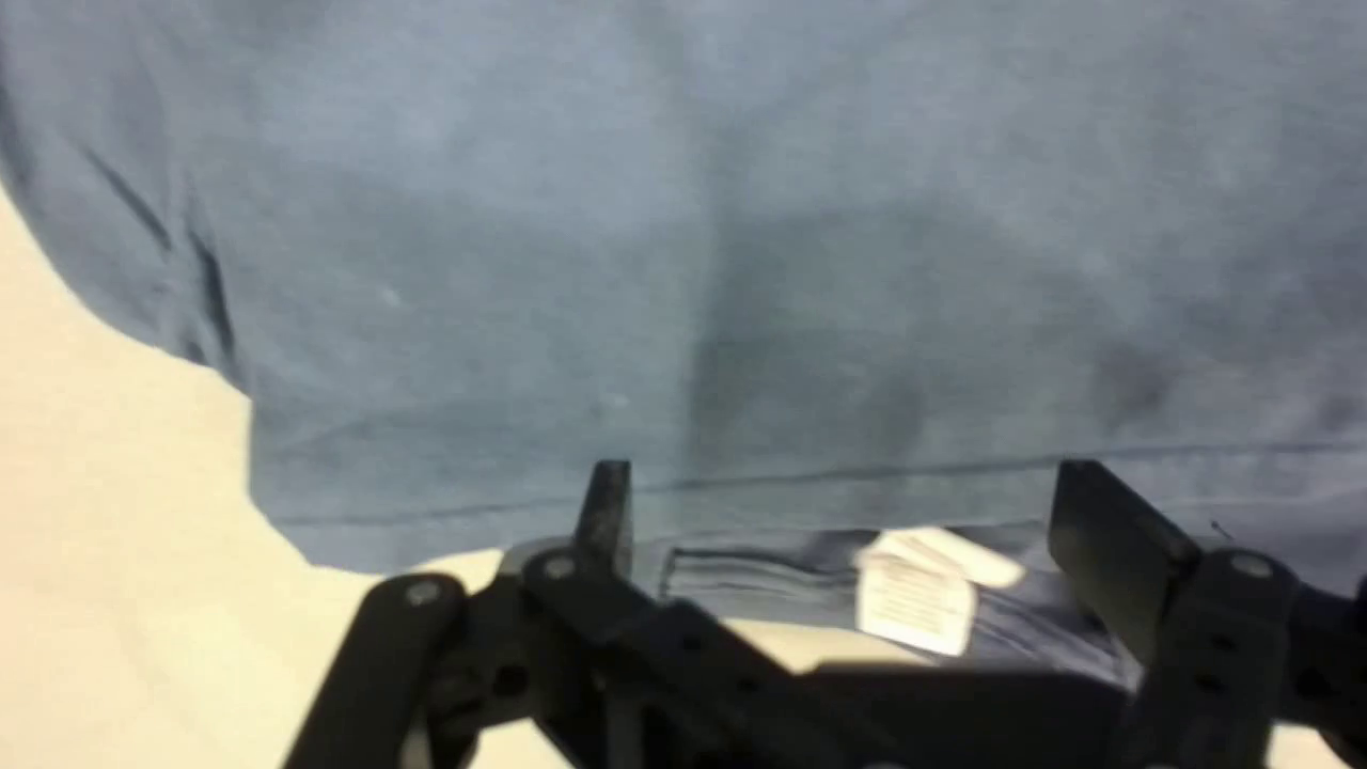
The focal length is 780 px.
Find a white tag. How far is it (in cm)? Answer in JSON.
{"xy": [916, 607], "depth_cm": 21.3}
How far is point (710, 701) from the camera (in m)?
0.082
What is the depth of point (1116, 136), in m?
0.161
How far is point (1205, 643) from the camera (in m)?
0.091
